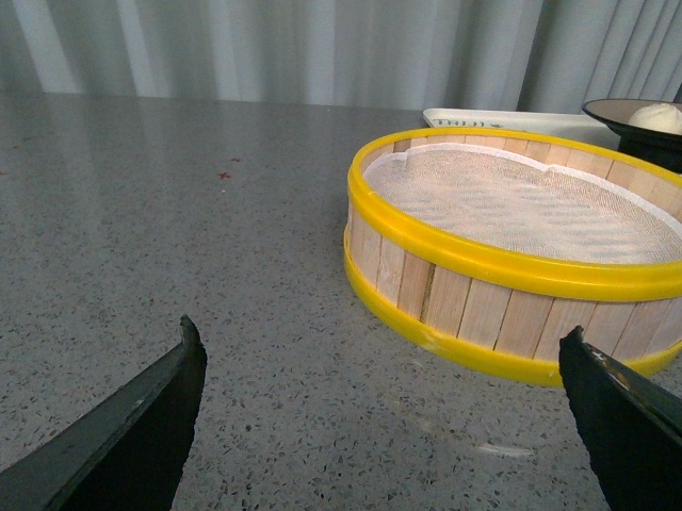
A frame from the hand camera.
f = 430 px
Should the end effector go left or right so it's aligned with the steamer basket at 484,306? Right, I think.
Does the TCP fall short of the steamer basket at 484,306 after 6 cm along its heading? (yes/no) yes
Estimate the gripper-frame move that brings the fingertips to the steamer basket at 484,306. It's 5.7 cm to the right, 4.5 cm down and 8.0 cm forward.
